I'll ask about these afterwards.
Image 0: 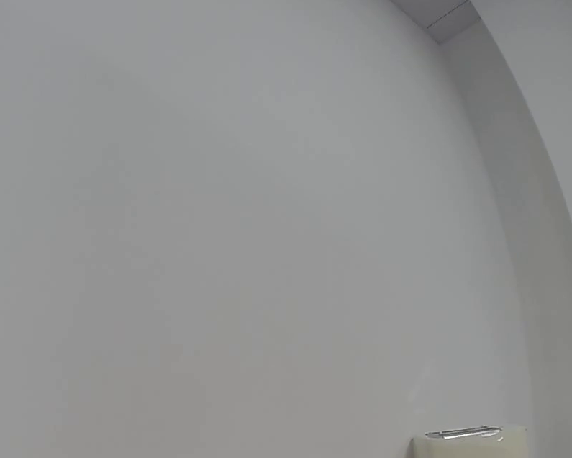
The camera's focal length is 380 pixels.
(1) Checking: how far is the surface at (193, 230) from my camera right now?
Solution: 58.0 cm
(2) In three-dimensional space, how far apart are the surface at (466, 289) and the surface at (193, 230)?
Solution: 89.6 cm
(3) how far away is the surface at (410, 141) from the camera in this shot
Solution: 124.0 cm
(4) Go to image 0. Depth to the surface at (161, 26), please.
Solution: 74.5 cm
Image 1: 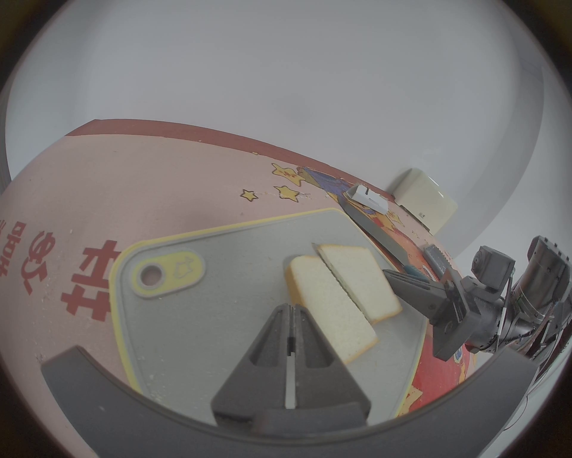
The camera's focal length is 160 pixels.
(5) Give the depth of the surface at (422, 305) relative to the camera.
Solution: 10.7 cm
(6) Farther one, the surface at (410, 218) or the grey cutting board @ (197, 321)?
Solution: the surface at (410, 218)
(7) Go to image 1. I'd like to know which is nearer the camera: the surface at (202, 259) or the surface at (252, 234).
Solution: the surface at (202, 259)
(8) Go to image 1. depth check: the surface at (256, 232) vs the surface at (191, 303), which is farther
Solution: the surface at (256, 232)
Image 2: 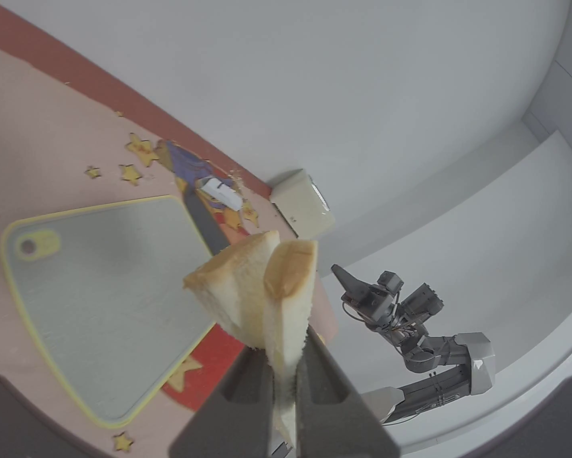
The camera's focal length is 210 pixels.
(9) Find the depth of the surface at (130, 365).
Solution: 10.2 cm
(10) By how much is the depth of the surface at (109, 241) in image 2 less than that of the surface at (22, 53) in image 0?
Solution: 40.0 cm
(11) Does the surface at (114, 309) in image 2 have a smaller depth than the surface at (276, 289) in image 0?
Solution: yes
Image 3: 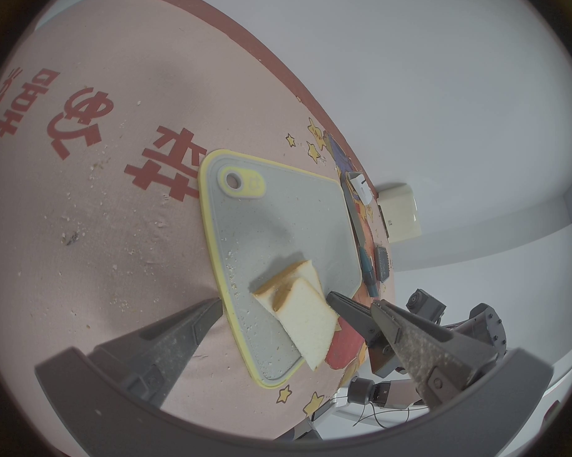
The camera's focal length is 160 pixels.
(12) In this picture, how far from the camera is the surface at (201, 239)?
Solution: 9.8 cm
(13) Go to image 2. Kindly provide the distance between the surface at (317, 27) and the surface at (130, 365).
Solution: 53.0 cm
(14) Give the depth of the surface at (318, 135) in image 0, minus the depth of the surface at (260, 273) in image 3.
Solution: 78.1 cm
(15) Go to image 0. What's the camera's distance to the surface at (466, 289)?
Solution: 111.0 cm
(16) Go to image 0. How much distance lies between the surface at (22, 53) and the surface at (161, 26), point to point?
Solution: 29.7 cm
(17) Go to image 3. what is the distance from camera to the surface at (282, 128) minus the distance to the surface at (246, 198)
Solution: 6.4 cm
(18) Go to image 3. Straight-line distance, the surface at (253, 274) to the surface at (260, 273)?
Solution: 0.6 cm
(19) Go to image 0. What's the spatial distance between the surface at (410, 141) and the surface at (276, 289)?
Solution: 83.7 cm
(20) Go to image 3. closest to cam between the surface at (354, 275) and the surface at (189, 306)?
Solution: the surface at (189, 306)
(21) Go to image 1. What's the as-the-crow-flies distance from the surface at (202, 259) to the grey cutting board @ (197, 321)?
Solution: 4.0 cm
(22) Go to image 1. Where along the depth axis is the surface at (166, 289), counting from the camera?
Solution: 7.1 cm
